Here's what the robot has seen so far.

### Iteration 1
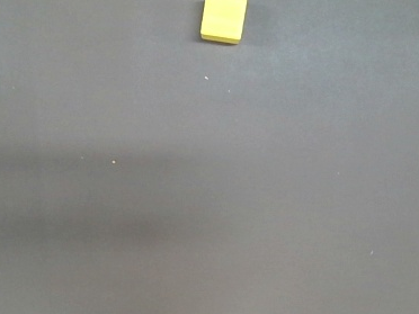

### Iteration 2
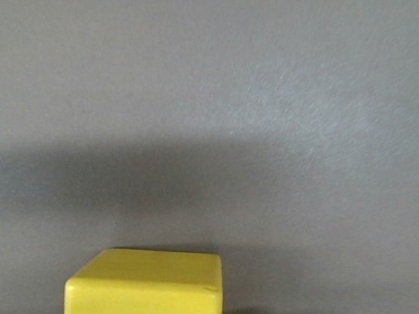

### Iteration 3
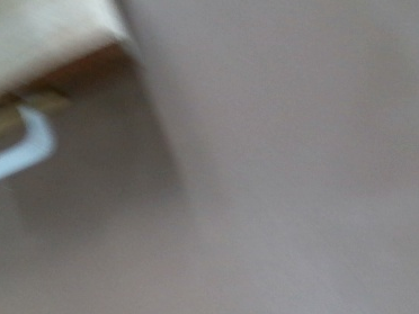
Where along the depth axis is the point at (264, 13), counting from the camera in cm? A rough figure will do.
46

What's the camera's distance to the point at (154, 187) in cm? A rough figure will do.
45

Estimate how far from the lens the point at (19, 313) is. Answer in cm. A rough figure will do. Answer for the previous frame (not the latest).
18

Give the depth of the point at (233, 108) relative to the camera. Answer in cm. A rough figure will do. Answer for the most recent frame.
45

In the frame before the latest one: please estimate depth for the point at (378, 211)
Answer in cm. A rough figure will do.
18

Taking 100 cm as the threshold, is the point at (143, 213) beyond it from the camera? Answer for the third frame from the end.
nope

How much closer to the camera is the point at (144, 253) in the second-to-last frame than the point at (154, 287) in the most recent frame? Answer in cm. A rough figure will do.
27

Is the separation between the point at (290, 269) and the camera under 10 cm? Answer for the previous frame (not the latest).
nope

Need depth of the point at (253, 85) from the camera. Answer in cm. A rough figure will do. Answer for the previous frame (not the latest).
18

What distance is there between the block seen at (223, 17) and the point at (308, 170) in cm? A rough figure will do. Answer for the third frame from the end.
23

